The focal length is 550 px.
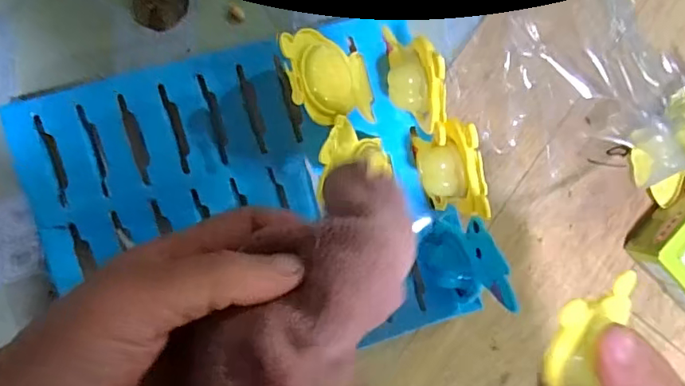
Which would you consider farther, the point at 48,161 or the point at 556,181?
the point at 556,181

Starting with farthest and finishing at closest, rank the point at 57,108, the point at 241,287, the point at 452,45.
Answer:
the point at 452,45
the point at 57,108
the point at 241,287

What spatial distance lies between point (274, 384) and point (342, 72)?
0.234 metres

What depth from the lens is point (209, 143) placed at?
36.6cm

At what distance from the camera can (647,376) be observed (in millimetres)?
209

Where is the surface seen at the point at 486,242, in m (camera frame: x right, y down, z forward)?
(0.087, 0.030, 0.331)

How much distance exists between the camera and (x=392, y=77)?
0.349m

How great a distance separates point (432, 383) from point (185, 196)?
23.2cm

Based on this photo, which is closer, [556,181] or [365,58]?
[365,58]

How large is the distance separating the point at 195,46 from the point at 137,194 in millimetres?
112

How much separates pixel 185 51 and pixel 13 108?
0.375 feet

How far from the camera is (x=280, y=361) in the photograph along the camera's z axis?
17.0 cm

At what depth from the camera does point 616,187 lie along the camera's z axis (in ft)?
1.436

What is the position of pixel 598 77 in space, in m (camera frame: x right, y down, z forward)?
(0.202, -0.091, 0.431)

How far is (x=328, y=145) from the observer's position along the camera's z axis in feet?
1.081

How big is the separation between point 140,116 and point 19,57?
0.092 meters

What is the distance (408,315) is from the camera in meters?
0.392

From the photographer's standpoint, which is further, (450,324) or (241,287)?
(450,324)

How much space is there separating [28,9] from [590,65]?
0.412 meters

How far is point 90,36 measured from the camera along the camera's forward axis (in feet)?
1.215

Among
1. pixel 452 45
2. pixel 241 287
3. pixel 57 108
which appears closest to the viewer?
pixel 241 287

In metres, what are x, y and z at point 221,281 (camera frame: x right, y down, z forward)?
(-0.037, 0.027, 0.168)

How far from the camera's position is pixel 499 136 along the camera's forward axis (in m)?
0.419
